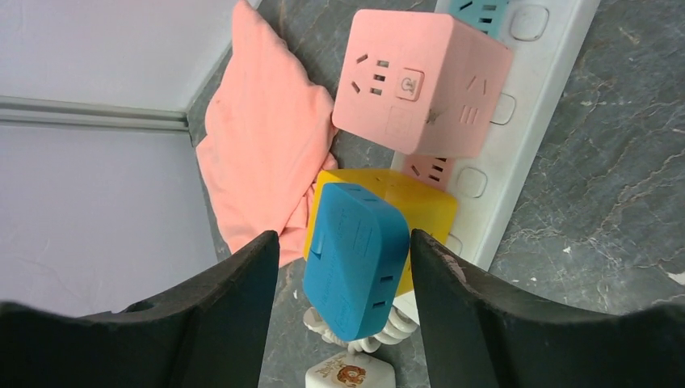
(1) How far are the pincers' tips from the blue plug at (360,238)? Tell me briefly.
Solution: My estimate: 0.8 centimetres.
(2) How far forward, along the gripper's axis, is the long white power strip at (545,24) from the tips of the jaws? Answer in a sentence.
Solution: That'd be 8.5 centimetres.
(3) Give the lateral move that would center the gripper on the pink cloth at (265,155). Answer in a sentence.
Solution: My estimate is 8.3 centimetres to the left.
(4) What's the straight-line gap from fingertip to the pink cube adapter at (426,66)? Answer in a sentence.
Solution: It measures 8.0 centimetres.
